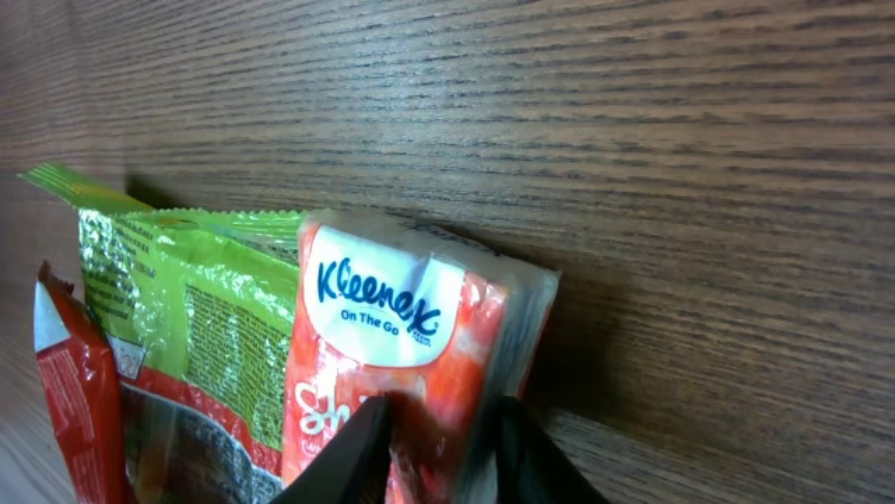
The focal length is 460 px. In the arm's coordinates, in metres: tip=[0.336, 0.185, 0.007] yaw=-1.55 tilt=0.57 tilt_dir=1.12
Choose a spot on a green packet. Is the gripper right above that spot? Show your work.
Green packet: pixel (190, 270)
Spot straight below the gripper: (442, 417)
Gap right in the image ≈ -0.099 m
Gap up in the image ≈ 0.018 m
Image right, in the arm's axes = (cos(yaw), sin(yaw)) = (cos(-1.55), sin(-1.55)) = (0.021, -1.000)
Image up, in the arm's axes = (-sin(yaw), cos(yaw)) = (1.000, 0.021)
Move = gap right × image right + gap up × image up = -0.099 × (0.021, -1.000) + 0.018 × (1.000, 0.021) = (0.016, 0.099) m
Target = tip + move = (0.336, 0.185) + (0.016, 0.099) = (0.352, 0.284) m
Length of the move = √(0.016² + 0.099²) = 0.100 m
Lined up (within 0.02 m)? 0.100 ≥ 0.02, so no
